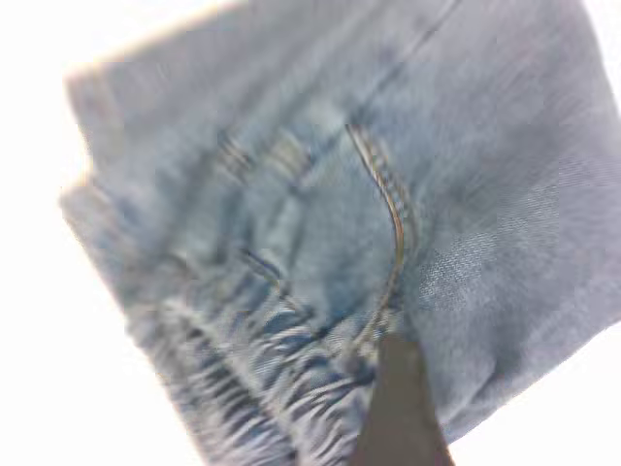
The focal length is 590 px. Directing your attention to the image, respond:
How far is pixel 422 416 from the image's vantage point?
0.310 feet

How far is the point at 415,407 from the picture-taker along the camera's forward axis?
9.6 cm

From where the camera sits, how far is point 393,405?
9.7 cm

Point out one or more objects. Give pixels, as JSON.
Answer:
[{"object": "waistband", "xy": [263, 388]}]

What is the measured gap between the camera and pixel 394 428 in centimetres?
9.0

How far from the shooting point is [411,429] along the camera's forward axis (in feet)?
0.29
